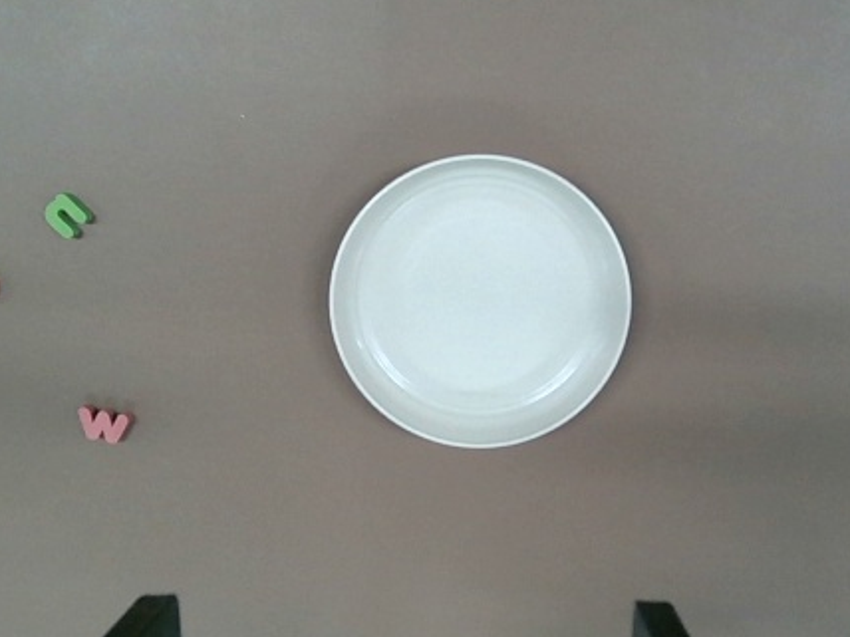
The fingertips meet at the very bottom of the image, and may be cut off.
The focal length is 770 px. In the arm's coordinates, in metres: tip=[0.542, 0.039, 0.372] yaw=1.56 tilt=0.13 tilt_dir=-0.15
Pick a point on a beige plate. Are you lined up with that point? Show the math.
Beige plate: pixel (483, 300)
Spot straight below the gripper: (451, 294)
Error right in the picture ~ 0.022 m
Error up in the picture ~ -0.005 m
Picture right, in the arm's axes = (cos(yaw), sin(yaw)) = (cos(1.56), sin(1.56)) = (0.011, 1.000)
Picture up, in the arm's axes = (-sin(yaw), cos(yaw)) = (-1.000, 0.011)
Move = error right * picture right + error up * picture up = 0.022 * (0.011, 1.000) + (-0.005) * (-1.000, 0.011) = (0.005, 0.022) m
Goal = tip + move = (0.542, 0.039) + (0.005, 0.022) = (0.547, 0.061) m
Distance to move = sqrt(0.005**2 + 0.022**2) = 0.023 m
Lined up (within 0.02 m)? 0.023 >= 0.02, so no
